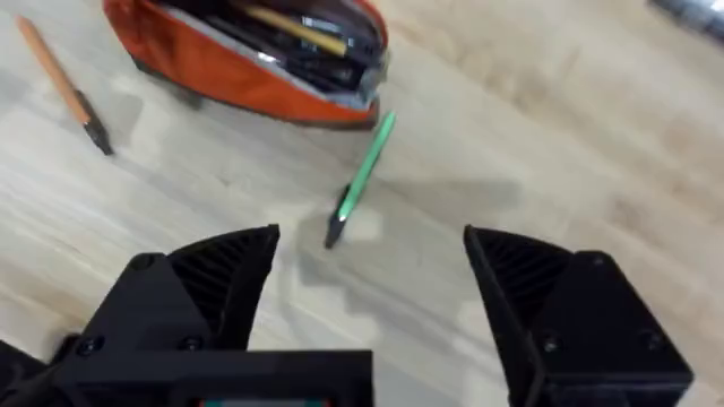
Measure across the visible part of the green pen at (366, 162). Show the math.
Physical size ≈ 14.4 cm
Edges: (325, 246), (392, 112)
Size in pixels = √((392 − 325)² + (246 − 112)²) = 150 px
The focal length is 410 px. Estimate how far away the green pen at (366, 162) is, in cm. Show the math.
Depth = focal length × physical size ÷ size in pixels = 410 × 14.4 ÷ 150 = 39.4 cm
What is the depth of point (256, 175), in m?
0.397
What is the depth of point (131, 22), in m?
0.309
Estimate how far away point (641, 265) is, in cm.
41.7
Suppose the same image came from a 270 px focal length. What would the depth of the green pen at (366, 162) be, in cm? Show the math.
Depth = focal length × physical size ÷ size in pixels = 270 × 14.4 ÷ 150 = 25.9 cm
